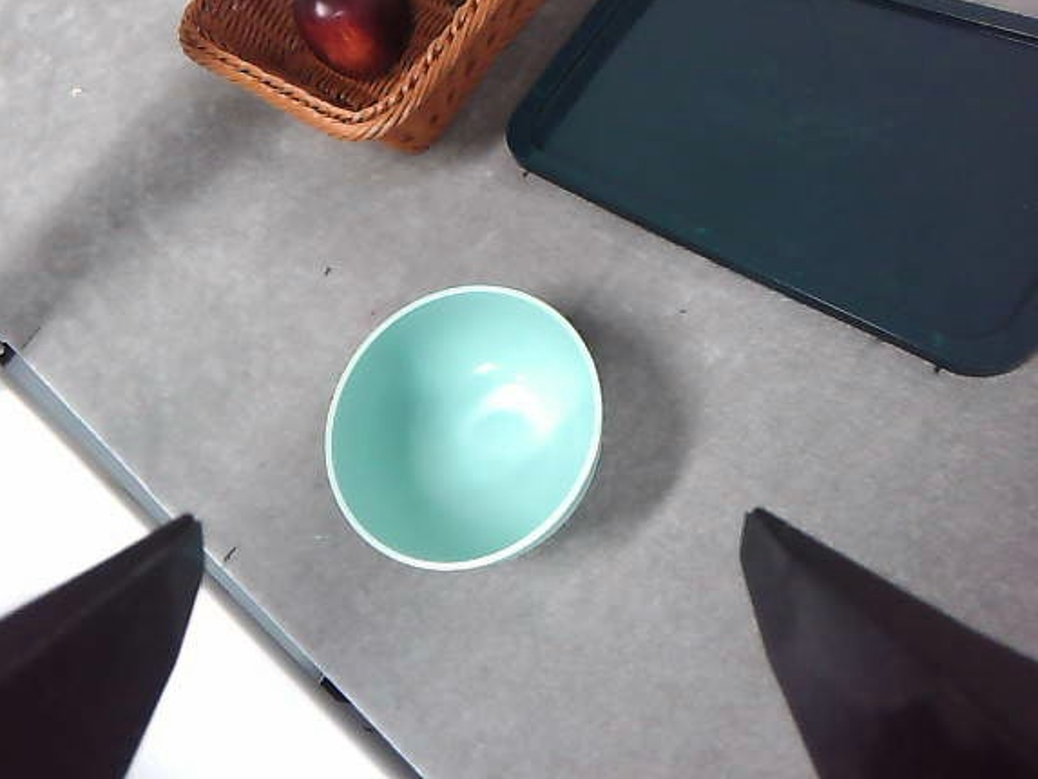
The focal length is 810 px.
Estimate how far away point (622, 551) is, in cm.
34.2
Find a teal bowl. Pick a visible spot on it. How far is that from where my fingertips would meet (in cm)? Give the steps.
Where the fingertips would meet: at (479, 537), depth: about 12.3 cm
Teal bowl: at (464, 426), depth: about 38.8 cm
Forward = object depth - fingertip depth = 38.8 - 12.3 = 26.5 cm
Right of the fingertips: about -0.5 cm
Down from the fingertips: about 1.1 cm
Total distance = sqrt(forward^2 + right^2 + down^2) = sqrt(26.5^2 + (-0.5)^2 + 1.1^2) = 26.5 cm
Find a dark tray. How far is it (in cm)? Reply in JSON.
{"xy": [823, 127], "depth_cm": 38.0}
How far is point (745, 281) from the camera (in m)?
0.368
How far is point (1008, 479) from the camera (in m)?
0.302
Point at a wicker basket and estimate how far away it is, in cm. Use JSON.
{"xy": [238, 31], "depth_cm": 50.9}
